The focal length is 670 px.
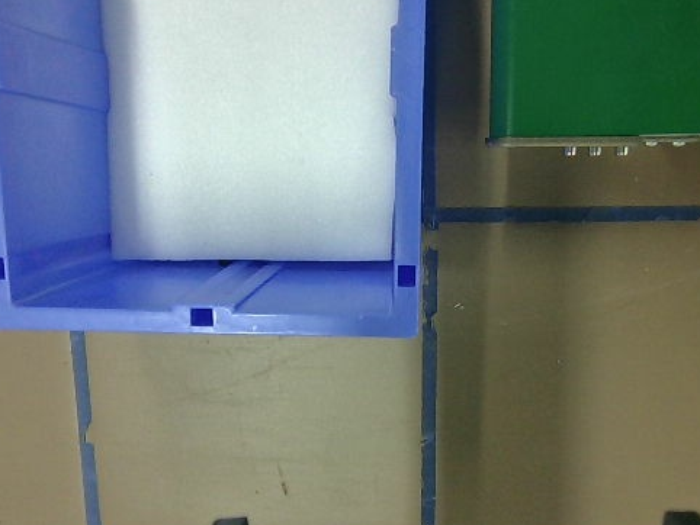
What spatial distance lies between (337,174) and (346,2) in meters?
0.099

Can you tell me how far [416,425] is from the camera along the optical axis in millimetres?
466

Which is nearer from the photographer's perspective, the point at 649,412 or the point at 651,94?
the point at 651,94

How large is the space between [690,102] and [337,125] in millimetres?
197

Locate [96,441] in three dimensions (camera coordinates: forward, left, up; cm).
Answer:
(49.1, 18.1, -12.9)

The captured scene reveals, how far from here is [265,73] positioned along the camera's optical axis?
0.408 meters

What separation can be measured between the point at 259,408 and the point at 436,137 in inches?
8.78

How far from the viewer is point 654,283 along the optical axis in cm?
43.5

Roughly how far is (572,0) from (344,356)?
261 mm

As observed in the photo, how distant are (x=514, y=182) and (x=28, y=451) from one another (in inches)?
15.48

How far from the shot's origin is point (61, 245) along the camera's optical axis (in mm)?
369

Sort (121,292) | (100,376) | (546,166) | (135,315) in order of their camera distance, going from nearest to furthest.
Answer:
(135,315), (121,292), (546,166), (100,376)

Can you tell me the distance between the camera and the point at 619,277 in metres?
0.437

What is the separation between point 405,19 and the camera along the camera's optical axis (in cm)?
29.7

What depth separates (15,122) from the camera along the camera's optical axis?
13.08 inches

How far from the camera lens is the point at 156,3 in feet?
1.336

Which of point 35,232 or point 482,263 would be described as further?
point 482,263

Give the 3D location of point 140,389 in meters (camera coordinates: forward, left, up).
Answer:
(0.481, 0.147, -0.090)

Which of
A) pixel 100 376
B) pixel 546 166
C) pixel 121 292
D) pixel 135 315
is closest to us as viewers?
pixel 135 315

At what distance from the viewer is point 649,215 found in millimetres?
428

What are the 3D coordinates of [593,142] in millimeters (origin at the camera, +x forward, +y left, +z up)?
(358, -132, 65)

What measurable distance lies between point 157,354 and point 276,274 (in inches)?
5.03

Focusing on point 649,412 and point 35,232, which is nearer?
point 35,232
